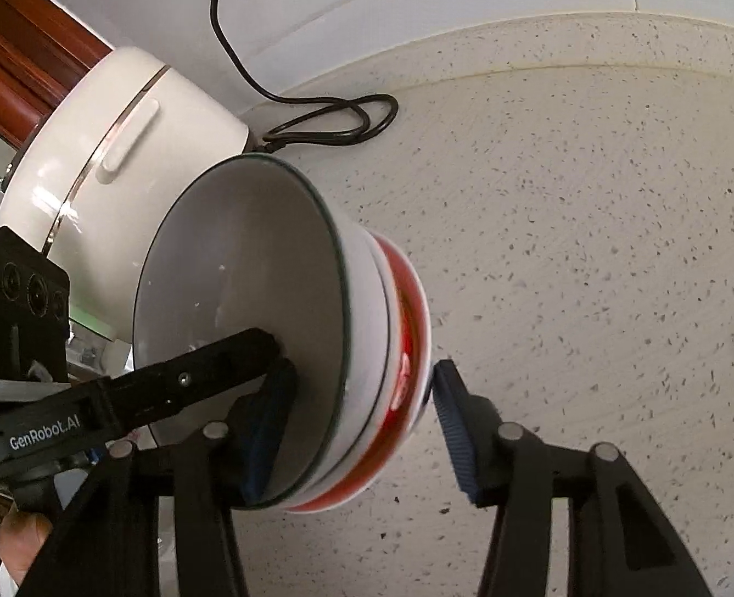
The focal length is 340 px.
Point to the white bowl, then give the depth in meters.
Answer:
[239, 323], 0.145 meters

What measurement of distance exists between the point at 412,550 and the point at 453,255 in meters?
0.156

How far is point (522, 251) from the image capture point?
16.0 centimetres

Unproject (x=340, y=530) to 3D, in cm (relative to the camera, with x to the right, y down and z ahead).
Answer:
(-1.4, 12.5, 15.1)

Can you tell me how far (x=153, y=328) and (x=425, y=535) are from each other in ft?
0.542

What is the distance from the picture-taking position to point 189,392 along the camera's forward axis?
10.4 cm

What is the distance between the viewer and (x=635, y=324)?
114mm

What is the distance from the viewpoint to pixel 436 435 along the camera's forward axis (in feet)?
0.488

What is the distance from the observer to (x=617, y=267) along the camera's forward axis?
12.8cm

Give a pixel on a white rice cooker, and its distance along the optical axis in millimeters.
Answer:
(129, 157), 211 millimeters

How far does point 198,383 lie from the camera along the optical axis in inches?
4.22

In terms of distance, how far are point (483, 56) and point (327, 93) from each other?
0.544ft

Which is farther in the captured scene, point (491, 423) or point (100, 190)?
point (100, 190)

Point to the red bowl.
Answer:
(408, 323)

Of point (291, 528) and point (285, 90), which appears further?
point (285, 90)

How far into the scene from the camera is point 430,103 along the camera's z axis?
9.65 inches

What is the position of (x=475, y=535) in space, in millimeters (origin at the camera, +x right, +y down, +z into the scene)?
(48, 105, 118)

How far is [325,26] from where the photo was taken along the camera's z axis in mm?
230

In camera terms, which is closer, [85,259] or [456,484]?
[456,484]

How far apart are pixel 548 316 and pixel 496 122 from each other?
0.469 ft
